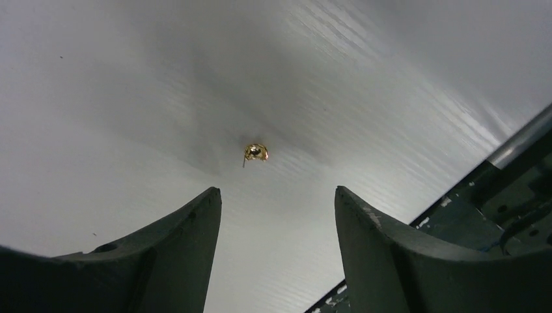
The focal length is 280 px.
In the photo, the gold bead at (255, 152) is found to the left of the gripper.
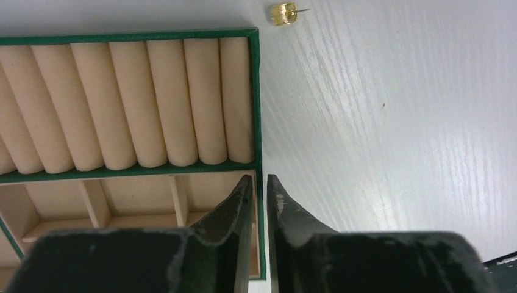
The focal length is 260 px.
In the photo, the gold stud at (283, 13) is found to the right of the gripper.
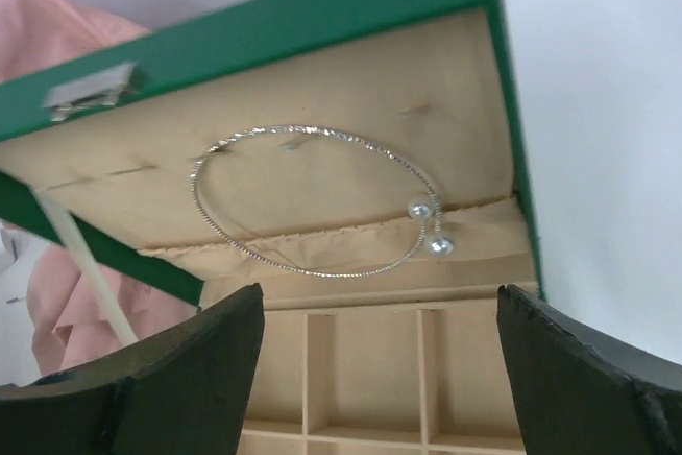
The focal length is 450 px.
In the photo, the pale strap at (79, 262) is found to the left of the gripper.
